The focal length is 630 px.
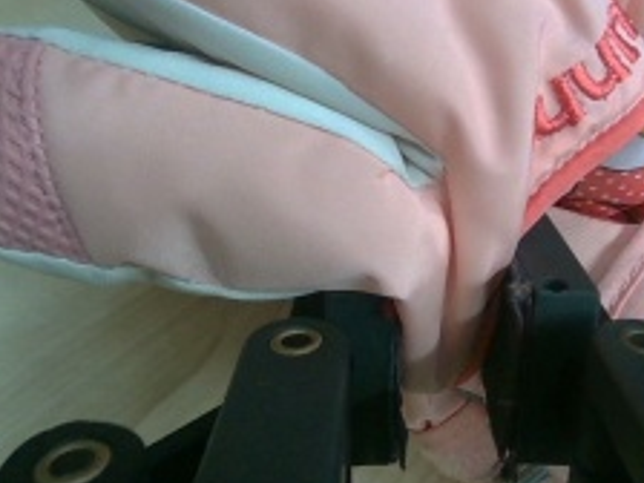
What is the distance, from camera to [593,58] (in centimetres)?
8.0

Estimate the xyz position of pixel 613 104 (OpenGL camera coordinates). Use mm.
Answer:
(40, 19, -82)

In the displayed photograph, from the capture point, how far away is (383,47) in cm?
7.4

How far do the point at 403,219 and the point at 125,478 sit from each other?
0.143 ft

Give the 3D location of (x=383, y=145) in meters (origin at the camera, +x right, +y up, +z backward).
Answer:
(0.008, 0.013, -0.081)

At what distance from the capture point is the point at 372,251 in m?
0.08

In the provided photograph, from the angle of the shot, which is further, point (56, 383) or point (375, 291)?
point (56, 383)

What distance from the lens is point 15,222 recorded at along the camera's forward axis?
0.08 metres

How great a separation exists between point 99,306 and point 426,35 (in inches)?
4.71

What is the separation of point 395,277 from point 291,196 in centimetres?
1.7

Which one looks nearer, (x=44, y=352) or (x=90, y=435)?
(x=90, y=435)

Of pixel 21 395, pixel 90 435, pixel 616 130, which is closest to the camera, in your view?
pixel 90 435

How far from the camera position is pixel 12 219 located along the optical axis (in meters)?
0.08

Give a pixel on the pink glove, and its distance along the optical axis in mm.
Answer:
[242,125], 77 mm

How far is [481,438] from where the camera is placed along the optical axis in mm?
118

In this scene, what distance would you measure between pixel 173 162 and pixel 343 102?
22 mm

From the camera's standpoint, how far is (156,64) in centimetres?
7.7

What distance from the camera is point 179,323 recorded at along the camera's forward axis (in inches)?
6.60
